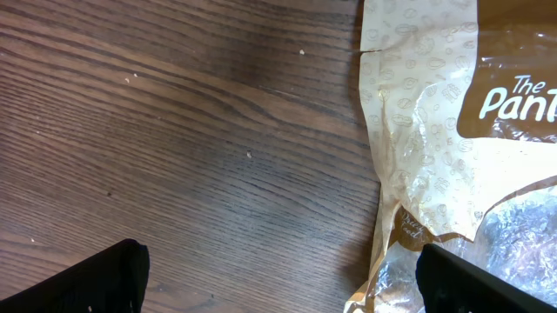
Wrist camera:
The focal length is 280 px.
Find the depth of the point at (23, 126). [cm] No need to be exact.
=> 18
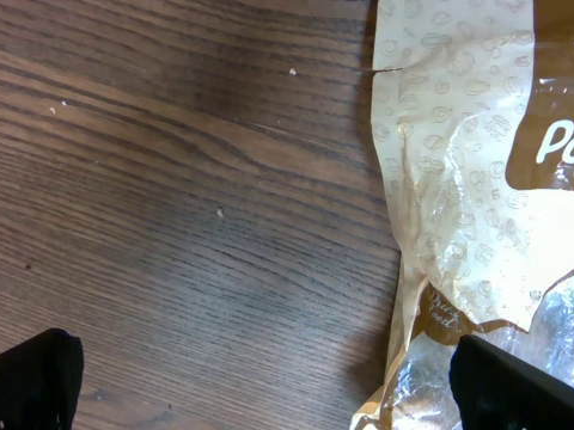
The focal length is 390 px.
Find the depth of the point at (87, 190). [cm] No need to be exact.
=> 16
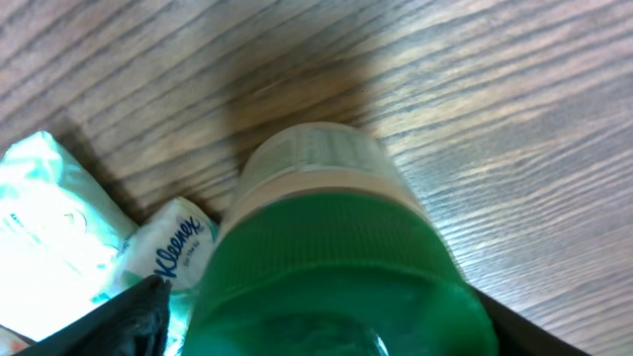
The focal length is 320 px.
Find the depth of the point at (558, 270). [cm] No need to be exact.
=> 17
